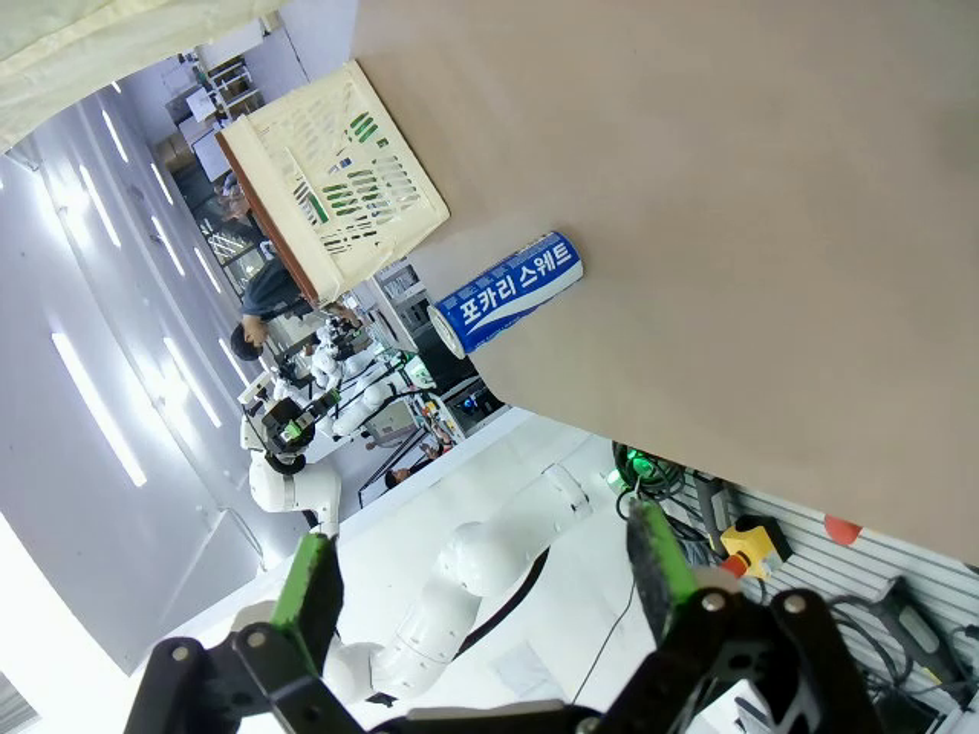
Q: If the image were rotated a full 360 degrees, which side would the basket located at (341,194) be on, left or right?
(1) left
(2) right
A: (1) left
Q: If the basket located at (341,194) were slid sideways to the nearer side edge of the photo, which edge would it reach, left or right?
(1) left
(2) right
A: (1) left
